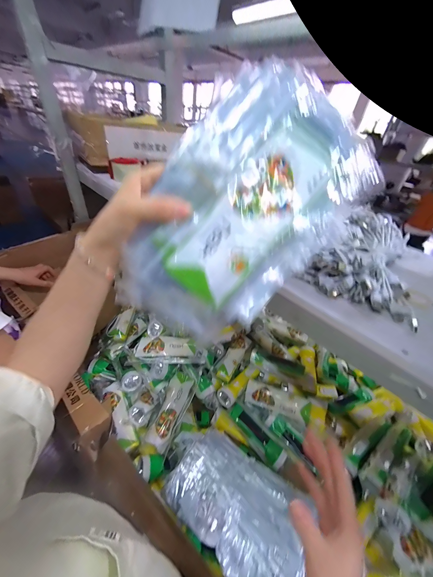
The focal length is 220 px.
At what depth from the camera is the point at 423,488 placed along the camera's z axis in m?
0.486

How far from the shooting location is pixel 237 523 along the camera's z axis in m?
0.403

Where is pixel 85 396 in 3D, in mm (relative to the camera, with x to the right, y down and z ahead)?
(-297, 243, 490)

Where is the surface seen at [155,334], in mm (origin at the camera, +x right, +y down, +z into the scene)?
(-181, 138, 646)

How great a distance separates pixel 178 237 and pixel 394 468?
2.218 feet

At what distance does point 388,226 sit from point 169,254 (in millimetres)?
480

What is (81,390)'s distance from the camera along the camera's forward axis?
1.630 ft

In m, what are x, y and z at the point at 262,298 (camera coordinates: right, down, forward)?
(0.051, 0.011, 0.241)

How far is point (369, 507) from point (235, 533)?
0.295 m

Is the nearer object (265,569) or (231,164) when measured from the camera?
(231,164)

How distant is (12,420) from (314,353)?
0.748 m

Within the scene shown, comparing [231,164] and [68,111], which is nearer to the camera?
[231,164]

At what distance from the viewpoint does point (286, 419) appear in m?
0.564

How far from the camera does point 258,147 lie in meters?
0.199

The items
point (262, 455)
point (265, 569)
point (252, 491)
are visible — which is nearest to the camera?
point (265, 569)

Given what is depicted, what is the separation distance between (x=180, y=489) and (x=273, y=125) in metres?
0.619

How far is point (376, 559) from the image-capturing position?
0.416 meters

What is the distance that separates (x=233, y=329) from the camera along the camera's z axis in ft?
2.302

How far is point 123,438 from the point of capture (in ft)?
1.703

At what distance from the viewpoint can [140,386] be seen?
0.612 metres

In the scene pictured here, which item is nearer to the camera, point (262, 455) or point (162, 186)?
point (162, 186)

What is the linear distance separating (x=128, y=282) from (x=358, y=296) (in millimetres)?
317

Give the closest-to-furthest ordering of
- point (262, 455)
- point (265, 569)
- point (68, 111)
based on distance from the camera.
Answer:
point (265, 569) < point (262, 455) < point (68, 111)
